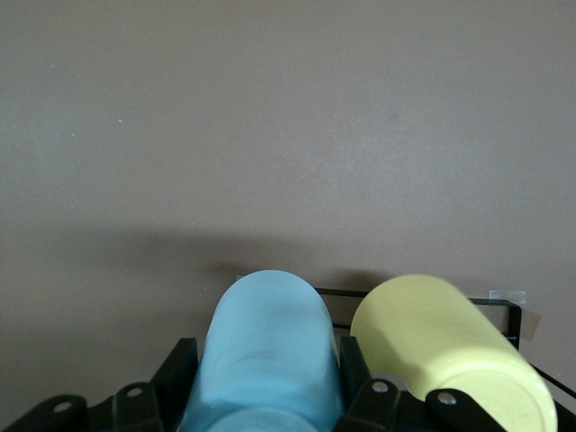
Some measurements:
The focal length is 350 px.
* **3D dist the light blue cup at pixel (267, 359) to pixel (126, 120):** 24 cm
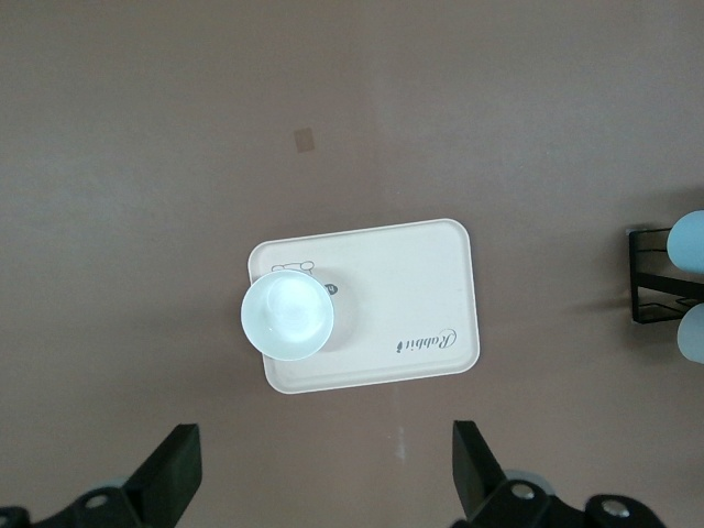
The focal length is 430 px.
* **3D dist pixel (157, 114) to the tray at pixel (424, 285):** 43 cm
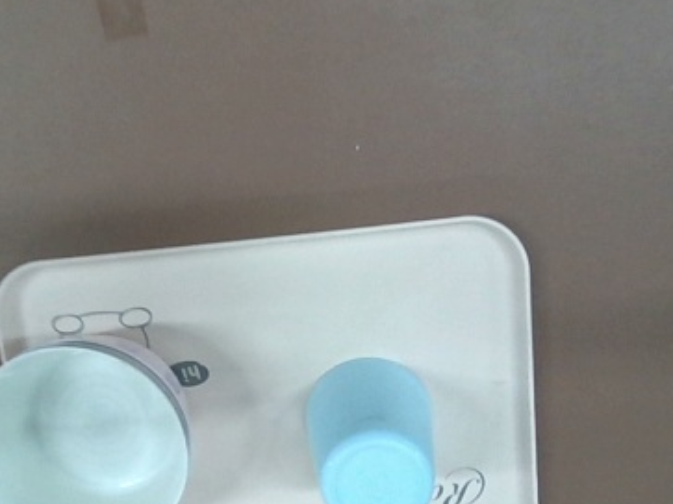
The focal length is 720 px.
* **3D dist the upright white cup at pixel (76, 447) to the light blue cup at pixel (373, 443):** 18 cm
